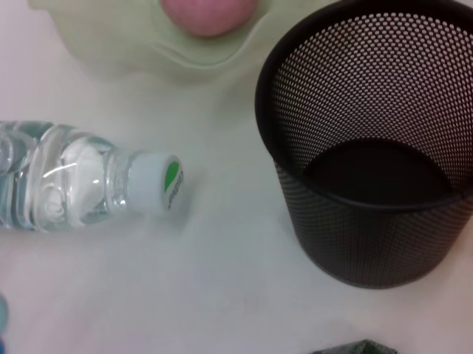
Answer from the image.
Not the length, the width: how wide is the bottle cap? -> The bottle cap has a width of 27 mm.
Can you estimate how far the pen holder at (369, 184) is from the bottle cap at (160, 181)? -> The pen holder lies at a distance from the bottle cap of about 108 mm.
